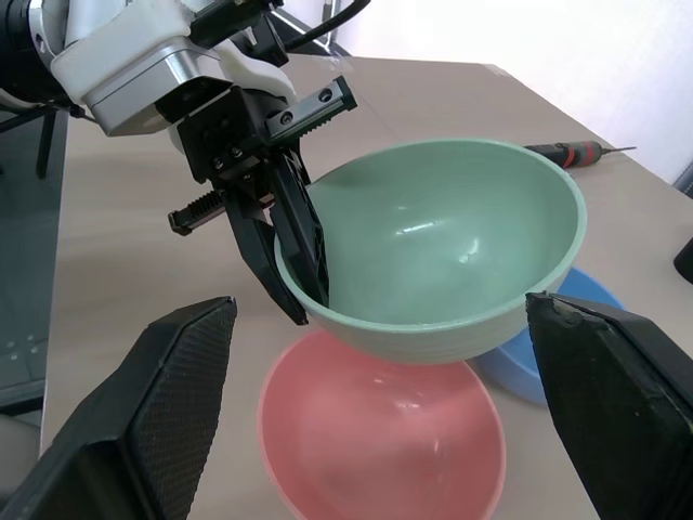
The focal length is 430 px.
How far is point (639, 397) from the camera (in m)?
0.06
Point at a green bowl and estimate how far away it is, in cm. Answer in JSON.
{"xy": [444, 230], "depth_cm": 24.0}
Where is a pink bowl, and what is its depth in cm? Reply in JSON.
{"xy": [369, 438], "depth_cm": 27.4}
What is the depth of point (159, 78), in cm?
12.8
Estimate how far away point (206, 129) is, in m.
0.18
